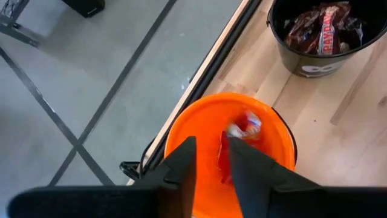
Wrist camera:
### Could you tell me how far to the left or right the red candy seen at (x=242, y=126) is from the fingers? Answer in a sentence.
The lateral move that lines the hand up with the red candy seen at (x=242, y=126) is 2.5 inches right.

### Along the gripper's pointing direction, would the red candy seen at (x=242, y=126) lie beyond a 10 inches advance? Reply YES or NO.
NO

